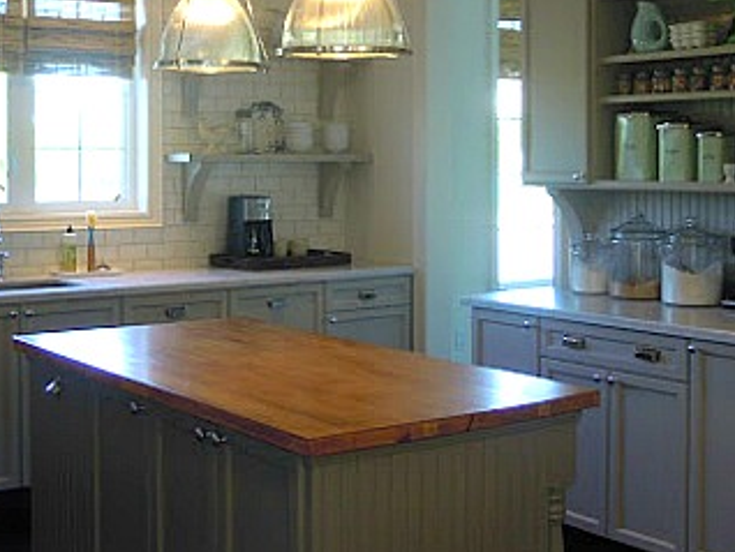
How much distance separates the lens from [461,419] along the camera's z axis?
260 centimetres

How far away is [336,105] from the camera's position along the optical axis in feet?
20.9

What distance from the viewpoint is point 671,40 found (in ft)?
15.0

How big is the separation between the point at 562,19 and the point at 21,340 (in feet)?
8.23

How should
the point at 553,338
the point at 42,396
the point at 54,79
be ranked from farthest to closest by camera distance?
1. the point at 54,79
2. the point at 553,338
3. the point at 42,396

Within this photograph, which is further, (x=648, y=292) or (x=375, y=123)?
(x=375, y=123)

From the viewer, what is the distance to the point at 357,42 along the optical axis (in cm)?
291

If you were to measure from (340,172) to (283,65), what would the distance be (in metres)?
0.64

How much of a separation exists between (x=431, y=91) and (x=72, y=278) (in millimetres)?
1959

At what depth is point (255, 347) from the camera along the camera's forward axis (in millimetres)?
3442

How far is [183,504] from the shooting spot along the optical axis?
2.88 meters

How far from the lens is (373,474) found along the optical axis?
8.34 feet

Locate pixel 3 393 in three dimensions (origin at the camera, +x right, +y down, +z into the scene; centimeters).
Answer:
(-145, 47, 479)

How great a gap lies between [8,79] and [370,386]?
127 inches

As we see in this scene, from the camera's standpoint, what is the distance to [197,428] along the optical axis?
2.79 m

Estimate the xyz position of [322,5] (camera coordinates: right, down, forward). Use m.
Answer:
(-0.11, -0.67, 2.93)

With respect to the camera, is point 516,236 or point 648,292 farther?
point 516,236

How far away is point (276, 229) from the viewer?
622 cm

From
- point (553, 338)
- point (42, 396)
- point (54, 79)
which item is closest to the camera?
point (42, 396)

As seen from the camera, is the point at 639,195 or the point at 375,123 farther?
the point at 375,123

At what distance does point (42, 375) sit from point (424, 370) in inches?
47.3

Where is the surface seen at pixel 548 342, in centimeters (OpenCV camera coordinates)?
(67, 25, 455)

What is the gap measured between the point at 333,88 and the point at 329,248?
0.85m
